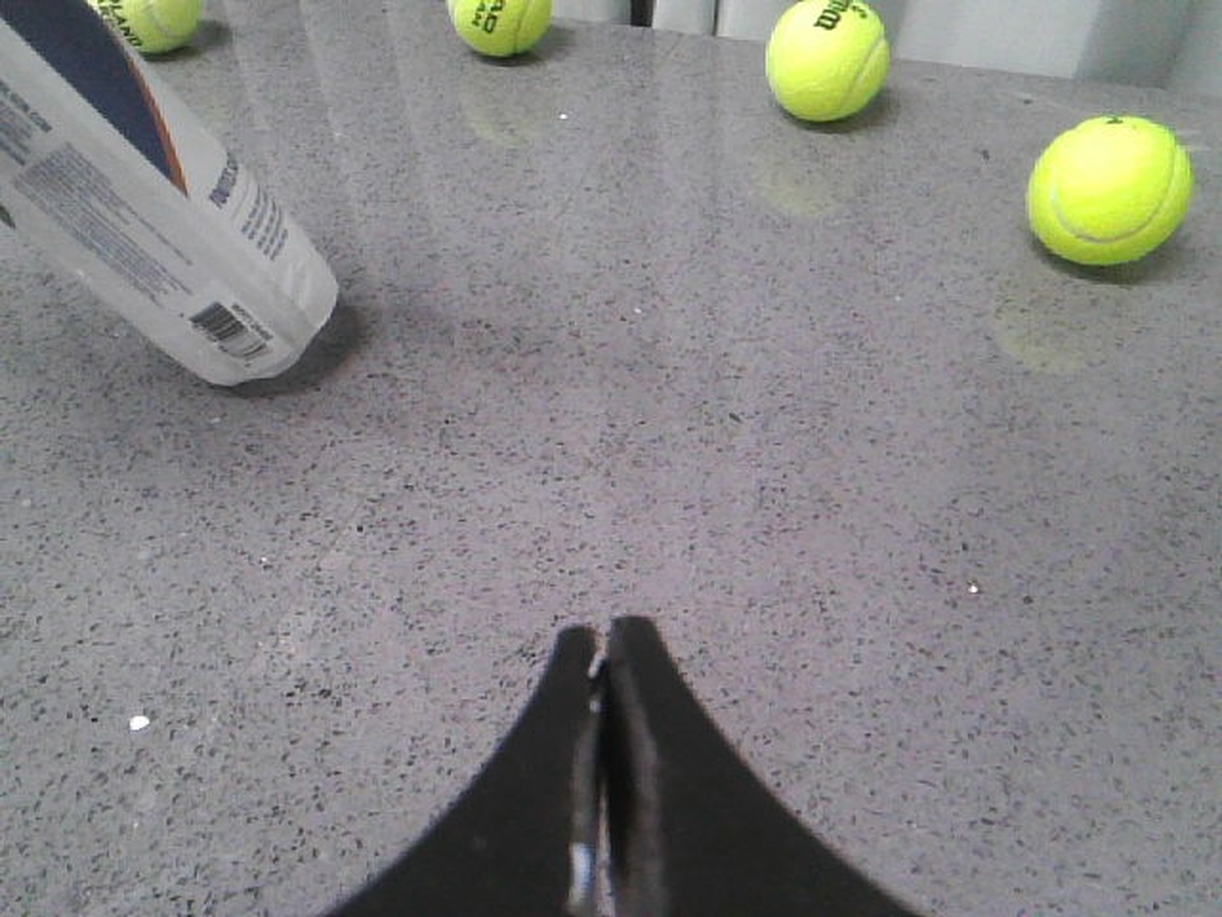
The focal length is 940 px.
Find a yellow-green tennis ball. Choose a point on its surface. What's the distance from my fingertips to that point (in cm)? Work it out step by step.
Where the fingertips would meet: pixel (628, 694), depth ≈ 11.7 cm
Yellow-green tennis ball: pixel (1110, 190), depth ≈ 40.8 cm
Forward = object depth − fingertip depth = 40.8 − 11.7 = 29.1 cm
Right of the fingertips ≈ 21.4 cm
Down from the fingertips ≈ -13.8 cm
Straight-line distance = √(forward² + right² + down²) = √(29.1² + 21.4² + (-13.8)²) = 38.7 cm
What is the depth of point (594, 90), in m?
0.585
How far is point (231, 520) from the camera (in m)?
0.346
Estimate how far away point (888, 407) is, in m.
0.384
